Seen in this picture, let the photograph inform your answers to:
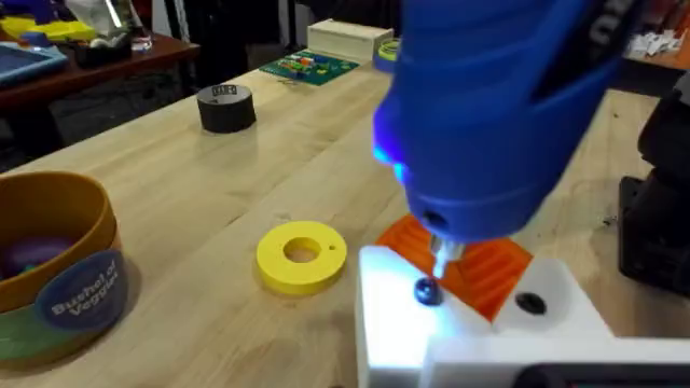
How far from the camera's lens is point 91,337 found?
0.310 metres

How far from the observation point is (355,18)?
1.664 meters

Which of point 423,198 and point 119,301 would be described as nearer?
point 423,198

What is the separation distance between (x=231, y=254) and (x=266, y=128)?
28.6 cm

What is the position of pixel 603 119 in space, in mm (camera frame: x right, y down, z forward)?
(465, -140, 699)

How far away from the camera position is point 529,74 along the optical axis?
8.2 centimetres

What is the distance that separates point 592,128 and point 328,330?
0.594 metres

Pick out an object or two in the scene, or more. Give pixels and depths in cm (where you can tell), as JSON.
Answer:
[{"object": "ochre bucket", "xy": [54, 271], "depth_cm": 25.5}, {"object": "white holder", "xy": [474, 328]}, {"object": "black tape roll", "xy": [224, 108], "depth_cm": 59.4}, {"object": "dark screw", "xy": [428, 291]}]

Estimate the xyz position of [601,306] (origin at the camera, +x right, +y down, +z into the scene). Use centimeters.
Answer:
(23.7, 10.0, 36.0)

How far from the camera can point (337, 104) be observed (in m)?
0.721

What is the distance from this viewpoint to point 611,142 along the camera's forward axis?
2.050 ft

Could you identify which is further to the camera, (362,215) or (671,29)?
(671,29)

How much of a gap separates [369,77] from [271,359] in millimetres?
671

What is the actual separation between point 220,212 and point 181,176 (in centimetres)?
10.2

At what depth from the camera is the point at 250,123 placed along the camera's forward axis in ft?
2.090

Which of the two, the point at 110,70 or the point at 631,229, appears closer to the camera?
the point at 631,229

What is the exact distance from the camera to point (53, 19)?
4.683 feet

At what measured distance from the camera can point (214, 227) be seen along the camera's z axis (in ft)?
1.422
